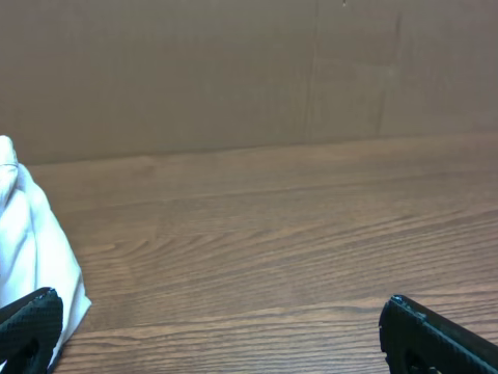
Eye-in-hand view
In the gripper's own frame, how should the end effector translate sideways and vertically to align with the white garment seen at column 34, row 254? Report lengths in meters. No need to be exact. It's 0.17 m to the left and 0.12 m down in the gripper's frame.
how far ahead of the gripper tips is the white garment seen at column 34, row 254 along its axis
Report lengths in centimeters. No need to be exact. Approx. 18 cm.
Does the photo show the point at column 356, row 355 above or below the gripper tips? In the photo, the point at column 356, row 355 is below the gripper tips.
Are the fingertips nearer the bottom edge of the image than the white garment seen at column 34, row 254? Yes.
